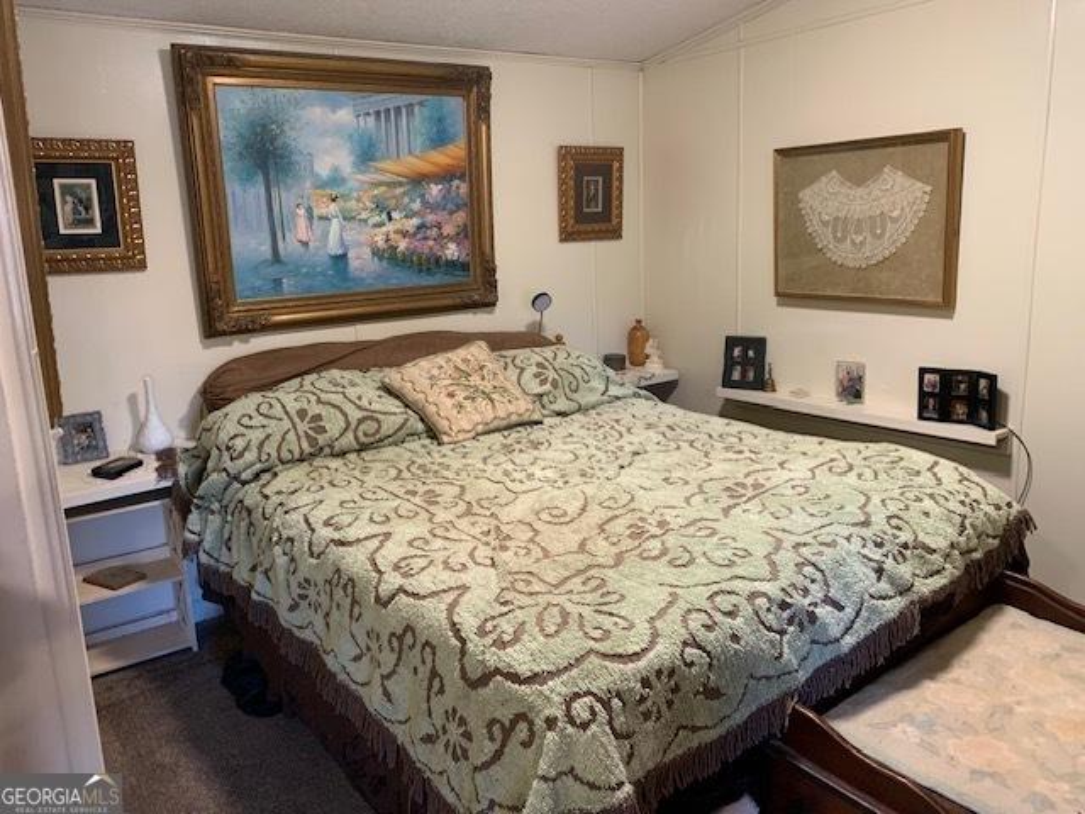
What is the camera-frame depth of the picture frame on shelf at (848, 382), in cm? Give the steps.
Edges: (850, 360), (850, 404)
Physical size parallel to the image plane ≈ 17.6 cm
Size in the image = 404 − 360 = 44 px
Focal length ≈ 840 px
Depth = focal length × physical size / size in the image = 840 × 17.6 / 44 = 336.0 cm
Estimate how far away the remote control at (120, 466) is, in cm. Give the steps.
Edges: (92, 476), (142, 459)
Physical size parallel to the image plane ≈ 17.2 cm
Size in the image = √((142 − 92)² + (476 − 459)²) = 53 px
Depth = focal length × physical size / size in the image = 840 × 17.2 / 53 = 272.6 cm
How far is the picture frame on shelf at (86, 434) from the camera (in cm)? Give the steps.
Edges: (84, 411), (84, 462)
Physical size parallel to the image plane ≈ 17.3 cm
Size in the image = 462 − 411 = 51 px
Depth = focal length × physical size / size in the image = 840 × 17.3 / 51 = 284.9 cm
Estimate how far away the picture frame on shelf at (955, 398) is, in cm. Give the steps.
Edges: (918, 392), (1000, 401)
Physical size parallel to the image plane ≈ 29.6 cm
Size in the image = √((1000 − 918)² + (401 − 392)²) = 82 px
Depth = focal length × physical size / size in the image = 840 × 29.6 / 82 = 303.2 cm
